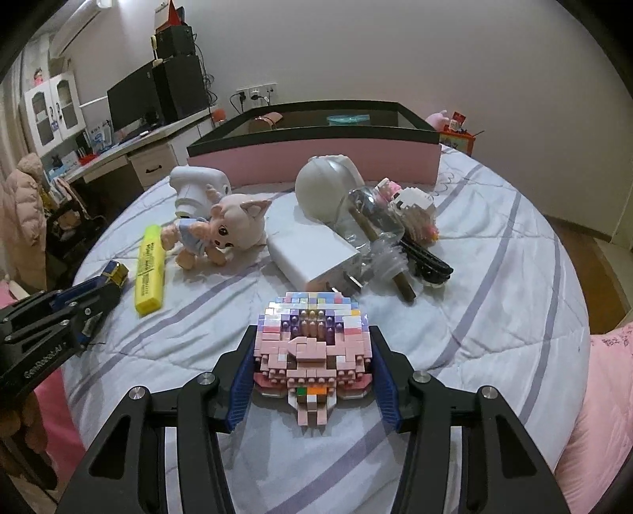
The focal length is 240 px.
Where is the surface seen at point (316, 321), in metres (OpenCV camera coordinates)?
(0.002, 0.022, 0.106)

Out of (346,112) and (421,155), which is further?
(346,112)

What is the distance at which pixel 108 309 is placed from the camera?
0.139 m

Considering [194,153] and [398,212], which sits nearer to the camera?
[398,212]

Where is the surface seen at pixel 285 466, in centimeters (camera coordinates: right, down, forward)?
(-1.0, 8.0, 7.6)

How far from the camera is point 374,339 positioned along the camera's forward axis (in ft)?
0.330

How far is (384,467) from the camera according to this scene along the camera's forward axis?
0.233 feet

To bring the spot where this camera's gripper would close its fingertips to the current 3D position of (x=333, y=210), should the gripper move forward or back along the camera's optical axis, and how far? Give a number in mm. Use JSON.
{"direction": "forward", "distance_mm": 24}

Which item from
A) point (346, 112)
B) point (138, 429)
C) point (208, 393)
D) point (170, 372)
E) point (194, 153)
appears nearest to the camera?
point (138, 429)

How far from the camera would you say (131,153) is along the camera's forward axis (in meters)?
0.866

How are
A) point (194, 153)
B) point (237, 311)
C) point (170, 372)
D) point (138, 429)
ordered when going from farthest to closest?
1. point (194, 153)
2. point (237, 311)
3. point (170, 372)
4. point (138, 429)

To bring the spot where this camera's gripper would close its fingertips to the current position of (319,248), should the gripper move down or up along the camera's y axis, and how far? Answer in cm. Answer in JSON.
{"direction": "up", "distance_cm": 5.0}

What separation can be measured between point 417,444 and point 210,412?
2.39 inches

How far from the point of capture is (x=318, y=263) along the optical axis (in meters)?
0.133

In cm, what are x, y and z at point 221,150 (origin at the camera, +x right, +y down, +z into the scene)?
(-9.7, -13.2, 23.0)

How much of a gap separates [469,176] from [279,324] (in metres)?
0.282

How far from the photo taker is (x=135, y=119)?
103.6 cm

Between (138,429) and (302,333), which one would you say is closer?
(138,429)

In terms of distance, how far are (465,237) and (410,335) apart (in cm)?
10.2

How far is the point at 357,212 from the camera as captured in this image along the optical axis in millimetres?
150

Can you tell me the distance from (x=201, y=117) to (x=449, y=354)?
4.653 feet

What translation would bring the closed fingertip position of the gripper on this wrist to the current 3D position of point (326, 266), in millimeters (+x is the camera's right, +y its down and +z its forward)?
(7, -39, 2)

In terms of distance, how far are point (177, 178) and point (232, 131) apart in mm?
196

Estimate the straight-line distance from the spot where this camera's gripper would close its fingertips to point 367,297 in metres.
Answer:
0.039

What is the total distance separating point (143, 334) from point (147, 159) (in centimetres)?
117.3

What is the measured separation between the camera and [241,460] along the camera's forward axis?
7.8 centimetres

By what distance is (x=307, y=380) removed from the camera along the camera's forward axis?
0.089 metres
